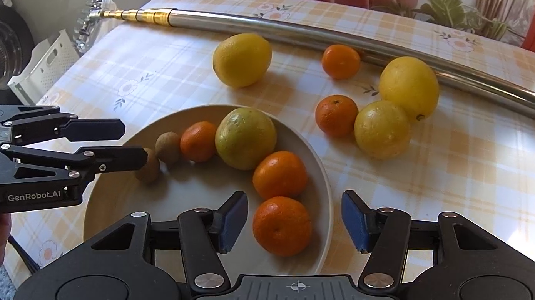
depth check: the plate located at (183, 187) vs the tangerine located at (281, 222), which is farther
The plate.
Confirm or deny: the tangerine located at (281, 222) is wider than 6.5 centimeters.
Nope.
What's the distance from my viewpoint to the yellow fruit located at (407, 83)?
About 22.2 centimeters.
